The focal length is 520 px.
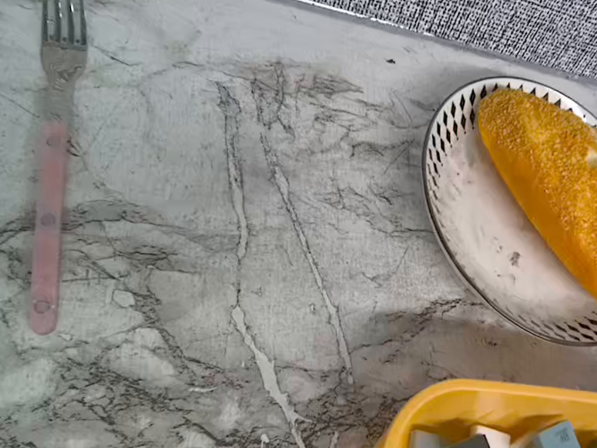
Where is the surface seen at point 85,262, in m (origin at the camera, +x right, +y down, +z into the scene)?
(-0.111, 0.021, 0.299)

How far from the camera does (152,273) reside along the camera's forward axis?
30.3 cm

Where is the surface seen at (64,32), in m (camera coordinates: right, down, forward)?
(-0.138, -0.107, 0.356)

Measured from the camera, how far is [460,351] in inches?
12.66

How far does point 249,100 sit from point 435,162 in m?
0.132

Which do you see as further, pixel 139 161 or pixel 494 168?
pixel 494 168

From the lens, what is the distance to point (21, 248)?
0.295 m

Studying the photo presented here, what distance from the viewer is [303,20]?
0.409 meters

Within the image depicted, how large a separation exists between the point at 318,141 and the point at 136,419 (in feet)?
0.654

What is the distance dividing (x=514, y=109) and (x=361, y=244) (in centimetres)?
13.4

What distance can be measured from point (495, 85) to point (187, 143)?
224 millimetres

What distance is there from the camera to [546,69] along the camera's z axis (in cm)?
48.3

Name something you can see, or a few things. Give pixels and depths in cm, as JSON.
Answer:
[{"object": "pink-handled fork", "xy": [53, 167], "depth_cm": 31.5}]

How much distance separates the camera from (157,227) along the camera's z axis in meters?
0.315

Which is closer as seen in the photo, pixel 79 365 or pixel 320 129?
pixel 79 365

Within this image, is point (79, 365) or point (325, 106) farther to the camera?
point (325, 106)

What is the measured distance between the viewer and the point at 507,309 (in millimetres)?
328

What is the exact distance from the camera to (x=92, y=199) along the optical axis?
0.315 meters
